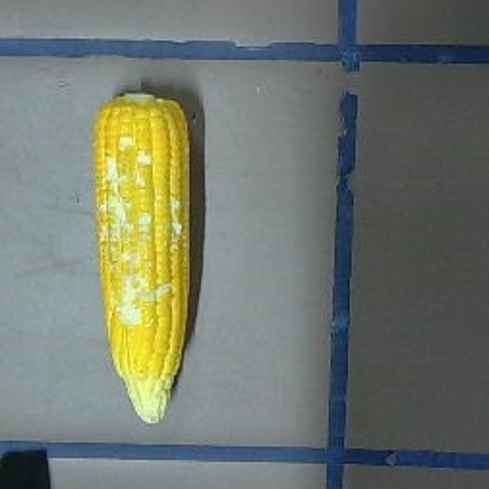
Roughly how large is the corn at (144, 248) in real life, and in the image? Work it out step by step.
Real span ~ 18.8 cm
Edges: (140, 93), (150, 421)
Span in pixels = sqrt((150 - 140)**2 + (421 - 93)**2) = 328 px
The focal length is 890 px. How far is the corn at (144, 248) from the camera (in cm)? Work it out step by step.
Distance = focal length * real span / span in pixels = 890 * 18.8 / 328 = 51.0 cm
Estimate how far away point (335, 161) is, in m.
0.50
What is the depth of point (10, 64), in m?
0.50
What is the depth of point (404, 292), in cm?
51.6
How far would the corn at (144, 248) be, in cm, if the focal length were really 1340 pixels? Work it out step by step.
Distance = focal length * real span / span in pixels = 1340 * 18.8 / 328 = 76.8 cm
